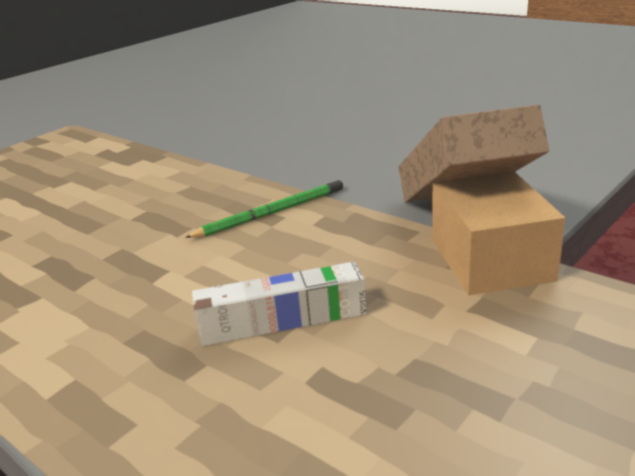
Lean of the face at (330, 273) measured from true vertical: 90 deg
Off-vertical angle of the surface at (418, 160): 0 deg
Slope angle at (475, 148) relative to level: 54 deg
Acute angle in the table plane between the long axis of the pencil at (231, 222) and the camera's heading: 60 deg
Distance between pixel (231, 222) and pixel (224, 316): 115mm
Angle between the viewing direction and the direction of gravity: 61 deg
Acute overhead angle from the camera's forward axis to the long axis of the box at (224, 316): 80 deg
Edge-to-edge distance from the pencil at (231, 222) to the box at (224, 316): 90mm
